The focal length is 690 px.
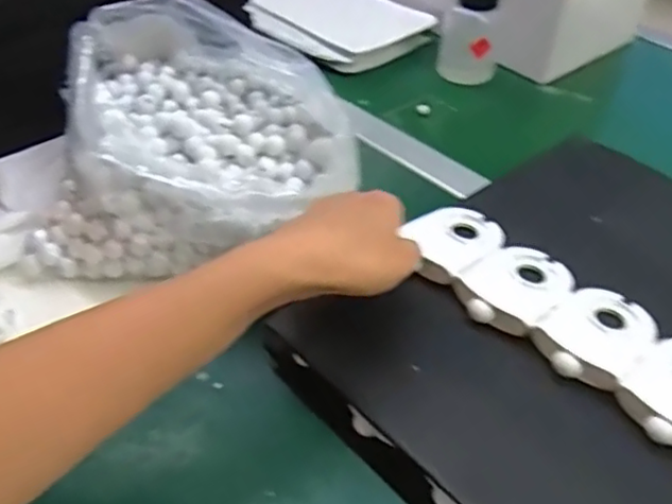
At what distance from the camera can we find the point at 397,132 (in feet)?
2.224

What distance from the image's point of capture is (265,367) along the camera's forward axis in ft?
1.496

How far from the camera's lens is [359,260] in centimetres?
37.0

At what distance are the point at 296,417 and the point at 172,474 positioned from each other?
8.2 cm

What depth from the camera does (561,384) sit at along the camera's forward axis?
1.373 ft

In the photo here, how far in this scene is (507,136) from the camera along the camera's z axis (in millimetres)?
825

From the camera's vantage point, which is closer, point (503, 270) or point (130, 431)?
point (130, 431)

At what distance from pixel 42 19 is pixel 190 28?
11.7 cm

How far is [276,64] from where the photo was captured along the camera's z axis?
0.510 metres

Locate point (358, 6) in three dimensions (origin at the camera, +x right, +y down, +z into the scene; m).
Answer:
(0.029, -0.322, 0.898)

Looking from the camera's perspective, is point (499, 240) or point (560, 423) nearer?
point (560, 423)

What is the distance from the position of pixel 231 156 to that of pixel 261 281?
0.633 ft

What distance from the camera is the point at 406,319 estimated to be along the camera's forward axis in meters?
0.453

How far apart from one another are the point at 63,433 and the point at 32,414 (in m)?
0.017

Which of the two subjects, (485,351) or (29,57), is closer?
(485,351)

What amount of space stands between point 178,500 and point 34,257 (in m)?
0.210

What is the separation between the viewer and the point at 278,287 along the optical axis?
0.351m

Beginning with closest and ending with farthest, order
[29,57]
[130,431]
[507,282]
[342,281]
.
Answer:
[342,281]
[130,431]
[507,282]
[29,57]

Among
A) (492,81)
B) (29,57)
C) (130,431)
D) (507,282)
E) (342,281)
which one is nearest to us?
(342,281)

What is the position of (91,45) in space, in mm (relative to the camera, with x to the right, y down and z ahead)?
(-179, -151, 498)

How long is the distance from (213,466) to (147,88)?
30.0 centimetres

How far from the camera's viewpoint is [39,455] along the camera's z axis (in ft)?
1.001

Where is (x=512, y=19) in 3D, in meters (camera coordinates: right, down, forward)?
(0.186, -0.246, 0.725)
